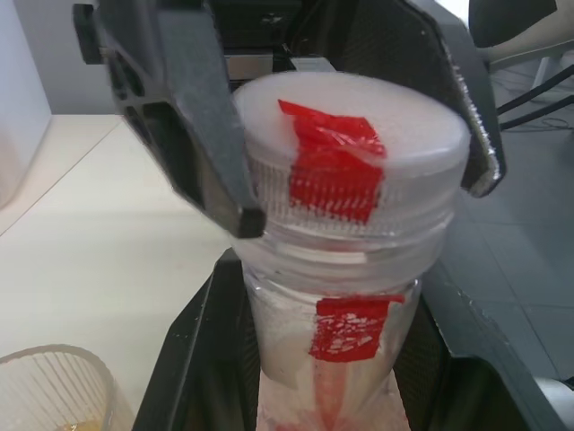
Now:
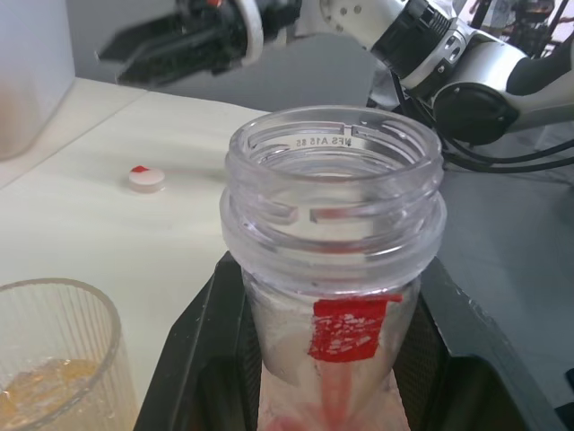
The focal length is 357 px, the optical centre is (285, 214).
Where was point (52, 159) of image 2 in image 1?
[40, 204]
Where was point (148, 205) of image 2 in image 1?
[141, 235]
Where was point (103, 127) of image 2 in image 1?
[86, 161]
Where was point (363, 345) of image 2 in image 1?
on the gripper
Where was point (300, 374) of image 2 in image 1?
on the gripper
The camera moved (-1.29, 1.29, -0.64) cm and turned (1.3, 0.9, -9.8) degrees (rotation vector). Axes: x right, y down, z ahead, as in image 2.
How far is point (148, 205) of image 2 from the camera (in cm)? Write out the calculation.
Match in image 1: (141, 235)
Lens distortion: small
Without the rotation = (141, 235) rotated by (-1.3, -0.9, 9.8) degrees = (132, 218)
Disparity in x = 132 - 148 = -16 px
Pixels from centre = 132 - 285 = -153 px
Depth = (focal length · move right - pixels from centre · move ahead) / disparity = (357 · (-1.29) - (-153) · (-0.64)) / (-16) = (-460.53 - 97.92) / (-16) = -558.45 / (-16) = 34.9 cm
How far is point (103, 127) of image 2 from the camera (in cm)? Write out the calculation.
Match in image 1: (86, 161)
Lens distortion: small
Without the rotation = (86, 161) rotated by (-1.3, -0.9, 9.8) degrees = (91, 135)
Disparity in x = 91 - 103 = -12 px
Pixels from centre = 91 - 285 = -194 px
Depth = (focal length · move right - pixels from centre · move ahead) / disparity = (357 · (-1.29) - (-194) · (-0.64)) / (-12) = (-460.53 - 124.16) / (-12) = -584.69 / (-12) = 48.7 cm
